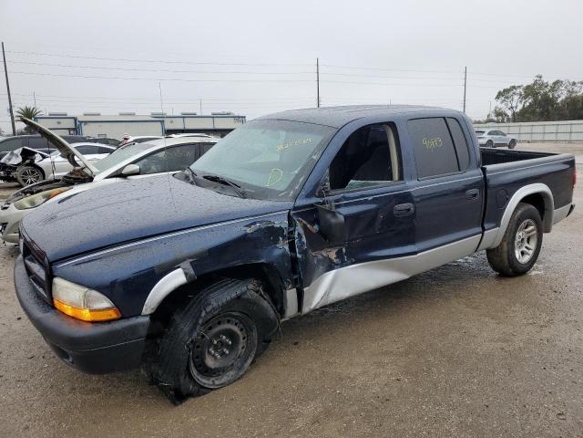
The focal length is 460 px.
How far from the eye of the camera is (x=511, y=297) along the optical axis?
4.55 meters

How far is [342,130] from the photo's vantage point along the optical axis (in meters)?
3.49

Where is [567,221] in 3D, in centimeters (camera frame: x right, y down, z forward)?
(477, 4, 791)

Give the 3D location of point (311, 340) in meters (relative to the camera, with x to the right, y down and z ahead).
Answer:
(0.16, 0.99, 3.72)

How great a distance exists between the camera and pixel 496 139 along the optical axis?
33.9m

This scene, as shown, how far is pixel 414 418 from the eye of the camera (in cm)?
273

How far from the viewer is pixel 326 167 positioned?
129 inches

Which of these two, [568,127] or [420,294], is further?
[568,127]

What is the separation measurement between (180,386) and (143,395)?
0.40m

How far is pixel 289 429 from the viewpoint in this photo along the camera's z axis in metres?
2.65

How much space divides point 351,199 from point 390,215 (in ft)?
1.42

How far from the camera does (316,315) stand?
420cm

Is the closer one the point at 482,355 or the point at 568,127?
the point at 482,355

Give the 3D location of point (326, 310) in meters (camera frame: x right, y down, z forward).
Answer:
(0.33, 0.86, 4.30)

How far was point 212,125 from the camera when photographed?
5441 centimetres

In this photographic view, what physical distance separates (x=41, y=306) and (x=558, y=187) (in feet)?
17.4

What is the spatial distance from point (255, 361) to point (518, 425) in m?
1.72

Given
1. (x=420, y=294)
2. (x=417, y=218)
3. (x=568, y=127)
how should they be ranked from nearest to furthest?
1. (x=417, y=218)
2. (x=420, y=294)
3. (x=568, y=127)

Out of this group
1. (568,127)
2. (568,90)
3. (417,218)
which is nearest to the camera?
(417,218)

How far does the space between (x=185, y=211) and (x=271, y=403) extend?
1.33m

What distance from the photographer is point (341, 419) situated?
107 inches

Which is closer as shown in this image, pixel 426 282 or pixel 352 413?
pixel 352 413

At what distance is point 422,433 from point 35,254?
254 cm
